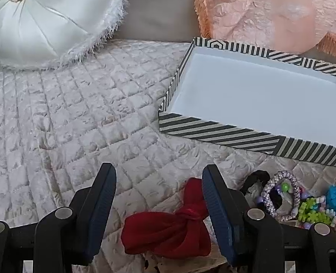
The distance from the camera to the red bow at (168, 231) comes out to 177mm.
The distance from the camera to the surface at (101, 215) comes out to 87mm.
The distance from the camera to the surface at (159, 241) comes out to 171mm.
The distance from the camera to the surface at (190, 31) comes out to 507mm.
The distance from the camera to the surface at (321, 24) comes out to 373mm.
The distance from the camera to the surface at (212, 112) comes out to 319mm.
